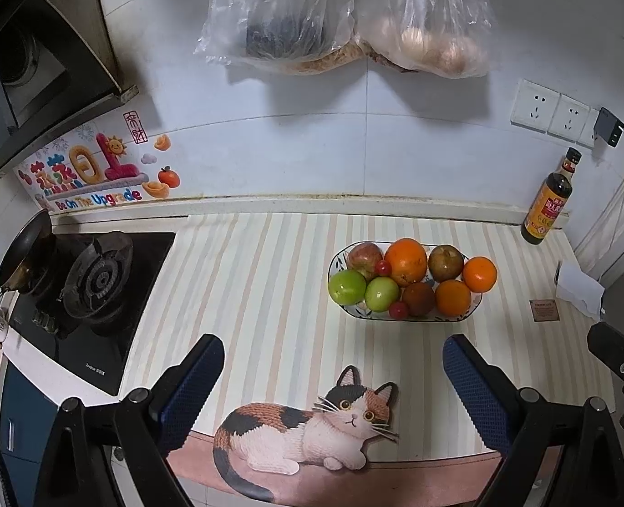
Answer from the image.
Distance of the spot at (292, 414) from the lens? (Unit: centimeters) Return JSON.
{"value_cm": 35.9}
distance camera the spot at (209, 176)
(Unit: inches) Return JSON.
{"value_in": 22.0}
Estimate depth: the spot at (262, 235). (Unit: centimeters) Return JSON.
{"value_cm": 57.5}
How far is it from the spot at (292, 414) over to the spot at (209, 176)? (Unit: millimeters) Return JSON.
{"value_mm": 487}
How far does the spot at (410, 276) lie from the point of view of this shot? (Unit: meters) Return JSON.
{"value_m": 0.411}
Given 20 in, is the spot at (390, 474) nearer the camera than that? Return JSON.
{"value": true}
